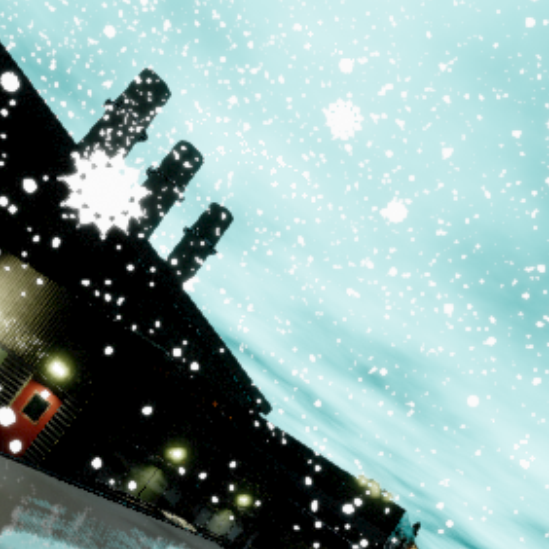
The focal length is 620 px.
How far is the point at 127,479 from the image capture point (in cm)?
1826

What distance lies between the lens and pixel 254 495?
89.8ft

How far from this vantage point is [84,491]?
217 inches

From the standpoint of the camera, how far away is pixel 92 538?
4012mm

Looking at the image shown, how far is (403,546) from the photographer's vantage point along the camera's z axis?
197ft

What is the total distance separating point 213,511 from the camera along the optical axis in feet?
80.9

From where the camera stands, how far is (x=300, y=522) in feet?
162

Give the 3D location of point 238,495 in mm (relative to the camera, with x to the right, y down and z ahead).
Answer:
(-1584, 9682, 25842)

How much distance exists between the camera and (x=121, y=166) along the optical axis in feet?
2.89

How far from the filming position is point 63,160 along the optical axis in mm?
20994

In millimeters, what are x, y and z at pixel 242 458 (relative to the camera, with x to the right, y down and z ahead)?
(-1336, 7583, 24481)
